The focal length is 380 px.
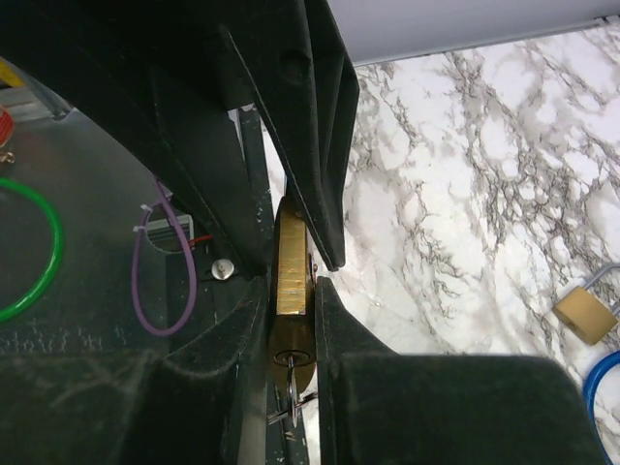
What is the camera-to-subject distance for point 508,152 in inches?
22.22

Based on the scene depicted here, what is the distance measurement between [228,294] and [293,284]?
1.314 feet

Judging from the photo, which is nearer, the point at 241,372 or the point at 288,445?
the point at 241,372

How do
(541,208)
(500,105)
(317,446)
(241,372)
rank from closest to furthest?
(241,372) < (317,446) < (541,208) < (500,105)

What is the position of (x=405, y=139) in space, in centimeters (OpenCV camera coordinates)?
(14.3, -14.5, 58.3)

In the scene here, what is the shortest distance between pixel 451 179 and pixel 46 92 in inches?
25.78

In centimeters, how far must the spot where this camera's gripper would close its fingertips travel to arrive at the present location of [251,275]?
1.9

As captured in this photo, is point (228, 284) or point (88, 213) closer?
point (228, 284)

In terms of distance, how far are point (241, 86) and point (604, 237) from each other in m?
0.548

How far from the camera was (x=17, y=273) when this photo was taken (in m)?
0.522

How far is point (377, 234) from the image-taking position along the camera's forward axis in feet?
1.708

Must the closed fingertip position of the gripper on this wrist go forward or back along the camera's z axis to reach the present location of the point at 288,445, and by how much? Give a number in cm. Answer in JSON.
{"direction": "forward", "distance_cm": 27.5}

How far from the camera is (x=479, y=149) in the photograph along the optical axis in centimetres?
56.9

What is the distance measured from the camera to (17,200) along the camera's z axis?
22.54 inches

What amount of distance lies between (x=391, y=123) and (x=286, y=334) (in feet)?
1.785

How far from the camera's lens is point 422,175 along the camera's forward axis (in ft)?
1.824

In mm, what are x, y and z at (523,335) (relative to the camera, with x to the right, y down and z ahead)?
(255, 122, 455)

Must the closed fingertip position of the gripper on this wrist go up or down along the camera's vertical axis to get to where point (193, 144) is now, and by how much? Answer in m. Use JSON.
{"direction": "up", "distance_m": 0.050}

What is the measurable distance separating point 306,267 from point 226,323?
0.110ft

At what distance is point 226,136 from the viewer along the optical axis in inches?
6.17

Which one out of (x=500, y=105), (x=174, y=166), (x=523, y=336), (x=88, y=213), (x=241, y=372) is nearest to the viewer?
(x=241, y=372)

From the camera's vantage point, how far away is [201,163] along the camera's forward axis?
132 millimetres

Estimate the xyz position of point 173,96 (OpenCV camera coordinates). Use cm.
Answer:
(-4.5, -4.5, 12.3)

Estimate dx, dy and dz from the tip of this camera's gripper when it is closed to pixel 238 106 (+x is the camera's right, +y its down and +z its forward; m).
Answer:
(-0.026, -0.076, 0.018)

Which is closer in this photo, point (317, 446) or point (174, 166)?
point (174, 166)

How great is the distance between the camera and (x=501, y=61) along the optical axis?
64.0 cm

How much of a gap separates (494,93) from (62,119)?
72.3 centimetres
